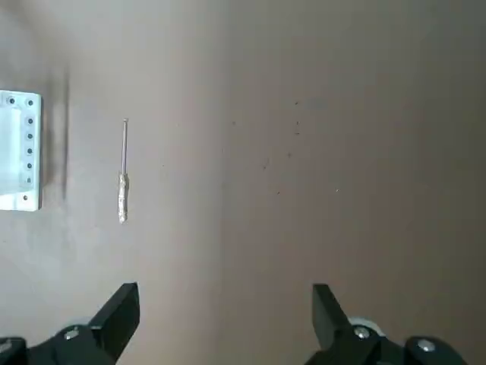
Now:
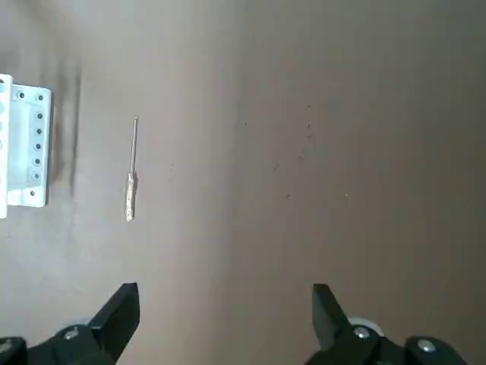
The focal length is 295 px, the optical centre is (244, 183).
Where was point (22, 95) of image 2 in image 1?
[12, 101]
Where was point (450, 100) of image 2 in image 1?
[437, 94]
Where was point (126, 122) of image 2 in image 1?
[116, 124]
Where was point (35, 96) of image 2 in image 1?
[25, 102]
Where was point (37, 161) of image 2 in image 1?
[29, 166]
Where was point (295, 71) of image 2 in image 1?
[281, 69]
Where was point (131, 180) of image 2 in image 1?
[123, 182]
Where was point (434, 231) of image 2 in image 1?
[425, 224]
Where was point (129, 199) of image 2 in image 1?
[121, 201]
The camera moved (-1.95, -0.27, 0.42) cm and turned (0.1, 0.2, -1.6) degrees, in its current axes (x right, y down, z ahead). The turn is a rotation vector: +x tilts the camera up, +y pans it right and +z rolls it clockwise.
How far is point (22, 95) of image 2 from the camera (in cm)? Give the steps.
In image 1: (12, 101)
Lens distortion: small
Without the rotation = (12, 101) rotated by (-0.1, -0.2, 1.6) degrees = (13, 95)
Parallax in x = 13 − 22 = -9 px, too small to triangulate
Depth ≈ 52.8 cm
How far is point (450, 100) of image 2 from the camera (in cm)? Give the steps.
In image 1: (437, 94)
Lens distortion: small
Without the rotation = (437, 94) rotated by (-0.1, -0.2, 1.6) degrees = (438, 100)
Parallax in x = 438 − 450 = -12 px
Pixels from centre = 438 − 244 = 194 px
Depth = (focal length × move right − pixels from centre × move ahead) ÷ parallax = (295 × (-1.95) − 194 × 0.42) ÷ (-12) = (-575.25 − 81.48) ÷ (-12) = -656.73 ÷ (-12) = 54.7 cm
